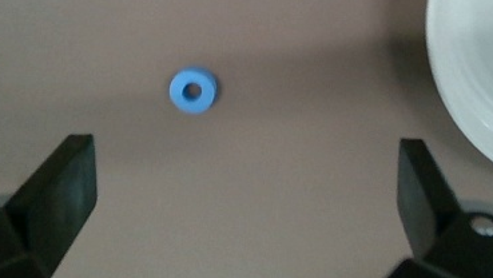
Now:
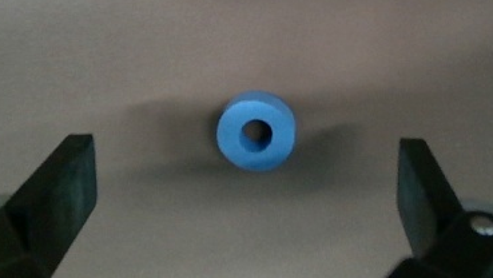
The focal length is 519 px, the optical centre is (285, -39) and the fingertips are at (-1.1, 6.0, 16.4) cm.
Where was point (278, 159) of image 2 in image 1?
[204, 107]
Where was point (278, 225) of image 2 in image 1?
[203, 147]
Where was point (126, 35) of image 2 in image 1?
[120, 30]
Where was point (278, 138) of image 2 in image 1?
[205, 94]
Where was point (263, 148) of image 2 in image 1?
[196, 99]
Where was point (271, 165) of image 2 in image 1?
[200, 110]
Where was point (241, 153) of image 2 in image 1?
[182, 101]
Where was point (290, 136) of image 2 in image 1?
[211, 93]
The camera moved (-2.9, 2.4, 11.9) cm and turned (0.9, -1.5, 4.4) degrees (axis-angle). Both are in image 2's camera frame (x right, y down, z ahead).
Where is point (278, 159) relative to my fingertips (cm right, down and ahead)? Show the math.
Same point in image 1: (204, 107)
Lens distortion: small
Corrected for the turn = (204, 107) rotated by (-0.9, 1.5, -4.4) degrees = (229, 121)
Parallax in x = 229 - 278 = -49 px
Pixels from centre = 229 - 285 = -56 px
Depth = (focal length * move right - pixels from centre * move ahead) / parallax = (519 * (-2.9) - (-56) * 11.9) / (-49) = (-1505.1 - (-666.4)) / (-49) = -838.7 / (-49) = 17.1 cm
Right of the camera = (x - centre x) * depth / focal length = (278 - 285) * 17.1 / 519 = -0.2 cm
Down from the camera = (y - centre y) * depth / focal length = (159 - (-39)) * 17.1 / 519 = 6.5 cm
Offset = (right, down, depth) - fingertips = (-0.2, 6.5, 17.1) - (-1.1, 6.0, 16.4) = (0.9, 0.5, 0.7) cm
Would the fingertips close on that exact spot? maybe
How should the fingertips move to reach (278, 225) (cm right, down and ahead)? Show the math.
Same point in image 1: (203, 147)
Lens distortion: small
Corrected for the turn = (203, 147) rotated by (-0.9, 1.5, -4.4) degrees = (231, 161)
Parallax in y = 161 - 225 = -64 px
Pixels from centre = 161 - (-39) = 200 px
Depth = (focal length * move down - pixels from centre * move ahead) / parallax = (519 * 2.4 - 200 * 11.9) / (-64) = (1245.6 - 2380) / (-64) = -1134.4 / (-64) = 17.7 cm
Right of the camera = (x - centre x) * depth / focal length = (278 - 285) * 17.7 / 519 = -0.2 cm
Down from the camera = (y - centre y) * depth / focal length = (225 - (-39)) * 17.7 / 519 = 9.0 cm
Offset = (right, down, depth) - fingertips = (-0.2, 9.0, 17.7) - (-1.1, 6.0, 16.4) = (0.9, 3.0, 1.3) cm
Would the fingertips close on that exact spot? no
